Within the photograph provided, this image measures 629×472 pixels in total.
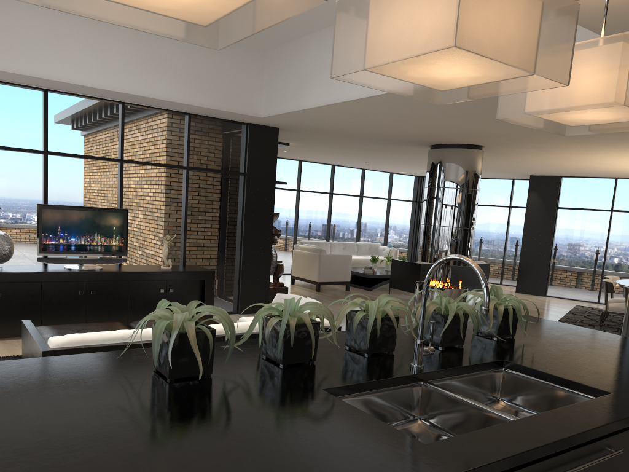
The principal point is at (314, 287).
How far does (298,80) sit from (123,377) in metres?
5.47

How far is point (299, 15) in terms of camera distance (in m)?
5.80

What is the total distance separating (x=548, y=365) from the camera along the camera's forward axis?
210 cm

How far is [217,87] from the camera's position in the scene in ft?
21.9

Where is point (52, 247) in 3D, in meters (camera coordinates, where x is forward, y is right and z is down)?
(6.04, -2.92, -0.45)

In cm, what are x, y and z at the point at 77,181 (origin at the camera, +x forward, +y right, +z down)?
(653, -285, -128)

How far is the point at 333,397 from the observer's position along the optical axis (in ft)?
5.11

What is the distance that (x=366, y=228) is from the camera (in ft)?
47.3

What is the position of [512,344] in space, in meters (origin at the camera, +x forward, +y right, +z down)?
(2.41, 0.88, 0.25)

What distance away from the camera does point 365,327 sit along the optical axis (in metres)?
2.03

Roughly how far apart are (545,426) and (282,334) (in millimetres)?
808

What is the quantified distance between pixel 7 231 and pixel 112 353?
5256 mm

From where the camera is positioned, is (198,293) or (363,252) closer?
(198,293)

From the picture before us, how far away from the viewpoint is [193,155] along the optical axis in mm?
7304

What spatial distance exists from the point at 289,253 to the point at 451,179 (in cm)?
562

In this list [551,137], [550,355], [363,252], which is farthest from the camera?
[363,252]

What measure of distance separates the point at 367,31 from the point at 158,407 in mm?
1275

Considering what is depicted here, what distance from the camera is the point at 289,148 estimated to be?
10.5 m

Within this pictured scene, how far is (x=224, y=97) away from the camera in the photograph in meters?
6.74

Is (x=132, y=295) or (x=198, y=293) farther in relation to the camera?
(x=198, y=293)

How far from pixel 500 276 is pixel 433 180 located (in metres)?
6.59

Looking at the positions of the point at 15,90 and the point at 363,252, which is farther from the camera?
the point at 363,252

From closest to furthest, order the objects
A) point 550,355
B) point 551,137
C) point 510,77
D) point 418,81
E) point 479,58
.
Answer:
point 479,58, point 510,77, point 418,81, point 550,355, point 551,137
